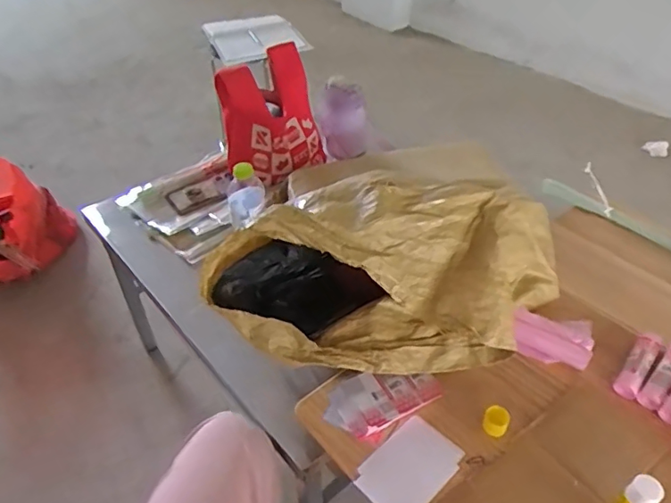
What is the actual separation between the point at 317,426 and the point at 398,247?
274mm

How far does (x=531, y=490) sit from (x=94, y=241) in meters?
1.703

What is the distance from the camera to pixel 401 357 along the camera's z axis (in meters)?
0.720

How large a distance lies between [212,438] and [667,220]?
219.8cm

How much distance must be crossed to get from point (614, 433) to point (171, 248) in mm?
888

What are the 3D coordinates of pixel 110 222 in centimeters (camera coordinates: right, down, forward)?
(-54.9, -7.1, 131.1)

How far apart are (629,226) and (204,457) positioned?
0.845 m

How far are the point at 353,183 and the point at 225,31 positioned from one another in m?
2.144

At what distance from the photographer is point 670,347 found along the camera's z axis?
2.575 ft

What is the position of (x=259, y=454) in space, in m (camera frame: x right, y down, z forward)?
(-0.105, 0.279, 0.741)

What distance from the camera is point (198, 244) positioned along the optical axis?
1140 millimetres

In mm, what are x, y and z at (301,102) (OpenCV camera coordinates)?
(-74, -324, 1167)

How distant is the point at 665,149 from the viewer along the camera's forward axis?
7.017ft

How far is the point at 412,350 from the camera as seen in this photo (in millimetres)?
736

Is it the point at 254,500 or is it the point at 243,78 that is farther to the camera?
the point at 243,78

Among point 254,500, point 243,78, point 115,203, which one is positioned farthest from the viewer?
point 115,203

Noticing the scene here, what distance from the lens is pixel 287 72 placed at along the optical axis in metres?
1.097

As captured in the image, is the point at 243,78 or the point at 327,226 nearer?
the point at 327,226

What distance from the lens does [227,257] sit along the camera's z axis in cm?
76.1

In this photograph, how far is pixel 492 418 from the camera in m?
0.704

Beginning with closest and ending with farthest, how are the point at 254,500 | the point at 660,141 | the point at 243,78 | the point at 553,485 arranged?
the point at 553,485
the point at 254,500
the point at 243,78
the point at 660,141

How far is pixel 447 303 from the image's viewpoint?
733mm

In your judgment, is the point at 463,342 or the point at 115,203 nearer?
the point at 463,342
